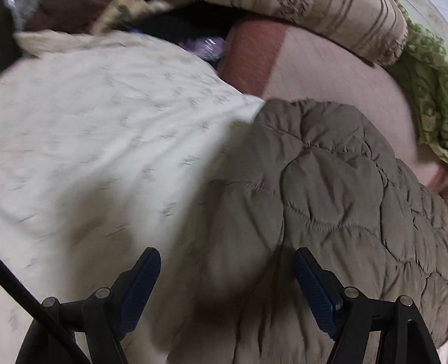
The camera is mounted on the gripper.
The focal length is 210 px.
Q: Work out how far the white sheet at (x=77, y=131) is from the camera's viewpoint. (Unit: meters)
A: 0.217 m
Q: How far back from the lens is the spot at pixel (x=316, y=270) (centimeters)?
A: 8.3 cm
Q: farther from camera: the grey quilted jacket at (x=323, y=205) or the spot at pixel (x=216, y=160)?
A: the spot at pixel (x=216, y=160)
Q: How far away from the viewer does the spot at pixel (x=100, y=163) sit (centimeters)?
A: 20.3 cm
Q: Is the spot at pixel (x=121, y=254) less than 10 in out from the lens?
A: yes
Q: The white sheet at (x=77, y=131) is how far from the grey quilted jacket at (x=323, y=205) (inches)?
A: 11.4 in
